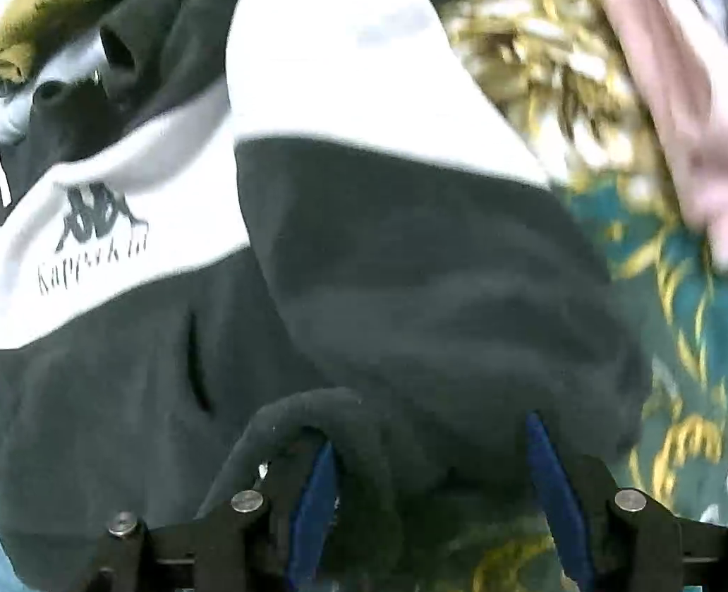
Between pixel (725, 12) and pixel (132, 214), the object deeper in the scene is pixel (132, 214).
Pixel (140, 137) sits nine inches from the camera.
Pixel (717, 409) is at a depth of six inches.
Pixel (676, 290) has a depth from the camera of seven inches.
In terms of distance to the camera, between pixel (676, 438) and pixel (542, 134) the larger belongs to pixel (542, 134).
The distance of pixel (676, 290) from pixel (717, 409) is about three inches.
